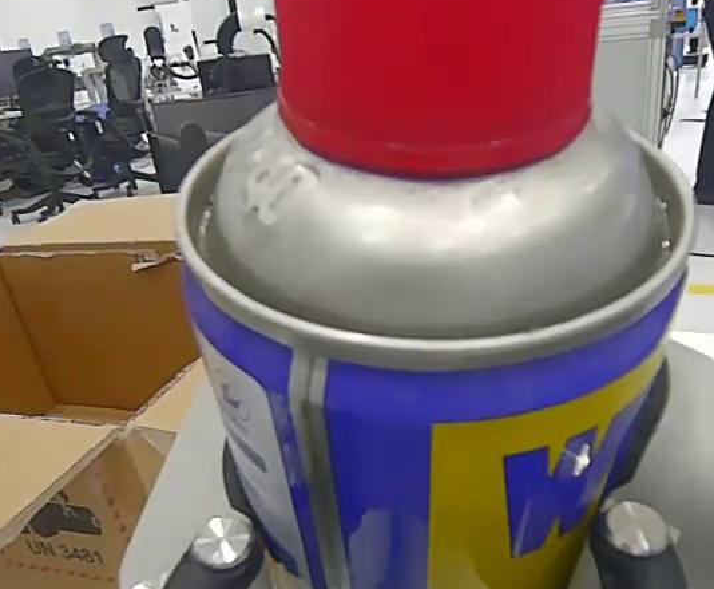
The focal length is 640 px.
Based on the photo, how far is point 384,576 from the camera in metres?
0.08

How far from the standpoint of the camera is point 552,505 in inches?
3.08

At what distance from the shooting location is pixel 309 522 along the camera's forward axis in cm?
8.1

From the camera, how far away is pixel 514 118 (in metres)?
0.07

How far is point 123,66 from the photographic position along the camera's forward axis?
455.0 cm

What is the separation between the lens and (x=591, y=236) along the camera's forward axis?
0.223ft

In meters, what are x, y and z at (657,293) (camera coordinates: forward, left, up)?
(0.067, -0.032, 0.000)

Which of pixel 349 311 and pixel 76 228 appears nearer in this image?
pixel 349 311

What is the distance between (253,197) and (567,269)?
0.04 m

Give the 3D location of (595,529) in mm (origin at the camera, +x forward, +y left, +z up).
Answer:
(84, -33, -33)

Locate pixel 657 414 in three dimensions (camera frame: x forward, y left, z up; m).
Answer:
(0.090, -0.044, -0.018)

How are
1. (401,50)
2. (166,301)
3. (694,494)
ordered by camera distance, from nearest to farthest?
(401,50) < (694,494) < (166,301)

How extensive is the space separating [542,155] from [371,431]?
0.114 ft

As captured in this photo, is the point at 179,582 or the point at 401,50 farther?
the point at 179,582

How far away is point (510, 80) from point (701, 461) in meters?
0.06

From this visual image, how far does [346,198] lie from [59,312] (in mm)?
555

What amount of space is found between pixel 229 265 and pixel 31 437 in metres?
0.23

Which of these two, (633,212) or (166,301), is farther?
(166,301)

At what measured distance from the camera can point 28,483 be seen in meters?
0.23

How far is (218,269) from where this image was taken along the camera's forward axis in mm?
79

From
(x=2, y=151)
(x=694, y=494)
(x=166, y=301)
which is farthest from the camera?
(x=2, y=151)

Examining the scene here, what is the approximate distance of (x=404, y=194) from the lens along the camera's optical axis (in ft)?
0.22
